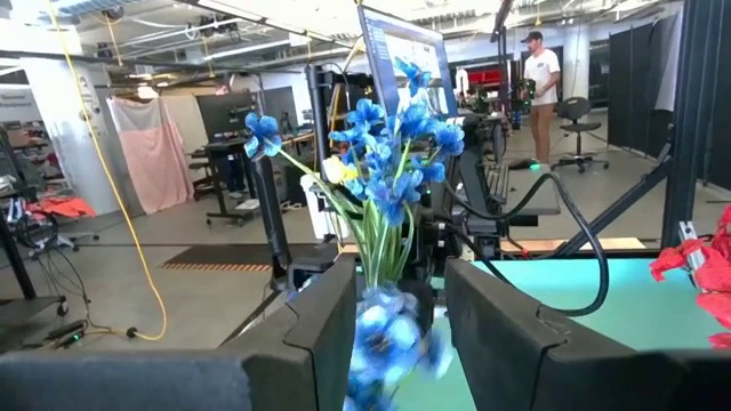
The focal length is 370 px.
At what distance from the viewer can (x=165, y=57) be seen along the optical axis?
5.628 metres

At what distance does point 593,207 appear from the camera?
141.95 inches

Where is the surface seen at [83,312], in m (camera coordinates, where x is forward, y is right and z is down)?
(2.816, -2.191, 0.795)

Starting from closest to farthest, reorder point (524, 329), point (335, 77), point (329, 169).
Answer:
point (524, 329) < point (329, 169) < point (335, 77)

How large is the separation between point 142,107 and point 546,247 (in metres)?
6.037

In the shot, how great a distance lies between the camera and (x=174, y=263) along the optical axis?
354.2 centimetres

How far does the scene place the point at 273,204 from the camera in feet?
8.821

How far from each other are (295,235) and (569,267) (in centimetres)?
332.0

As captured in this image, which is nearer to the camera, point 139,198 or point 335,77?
point 335,77

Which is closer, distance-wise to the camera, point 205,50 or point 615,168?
point 615,168

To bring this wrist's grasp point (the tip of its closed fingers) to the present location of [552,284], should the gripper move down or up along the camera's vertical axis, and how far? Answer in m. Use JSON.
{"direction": "down", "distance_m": 0.133}

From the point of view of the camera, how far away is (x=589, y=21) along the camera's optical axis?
17.643 feet

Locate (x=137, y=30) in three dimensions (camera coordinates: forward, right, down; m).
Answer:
(5.340, -3.372, -2.611)

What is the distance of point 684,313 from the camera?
0.611 meters

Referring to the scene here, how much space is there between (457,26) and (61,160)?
6.006m

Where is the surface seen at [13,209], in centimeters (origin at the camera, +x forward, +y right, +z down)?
(292.7, -284.1, 0.4)

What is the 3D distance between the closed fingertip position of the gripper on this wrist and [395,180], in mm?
145

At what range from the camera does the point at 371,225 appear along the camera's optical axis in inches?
9.74

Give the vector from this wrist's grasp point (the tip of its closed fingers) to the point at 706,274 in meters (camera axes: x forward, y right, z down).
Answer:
(0.064, 0.150, 0.012)

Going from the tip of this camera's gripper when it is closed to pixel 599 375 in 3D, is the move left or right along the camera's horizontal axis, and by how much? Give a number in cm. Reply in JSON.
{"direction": "right", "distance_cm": 1.9}

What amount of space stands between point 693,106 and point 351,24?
567.6 centimetres

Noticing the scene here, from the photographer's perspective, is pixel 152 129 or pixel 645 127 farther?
pixel 152 129

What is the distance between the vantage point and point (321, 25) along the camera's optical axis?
547.5cm

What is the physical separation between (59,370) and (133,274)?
4.069 meters

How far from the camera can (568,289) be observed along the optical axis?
71.9 centimetres

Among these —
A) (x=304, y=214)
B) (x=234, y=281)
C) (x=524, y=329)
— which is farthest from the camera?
(x=304, y=214)

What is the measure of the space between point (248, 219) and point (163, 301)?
1838 millimetres
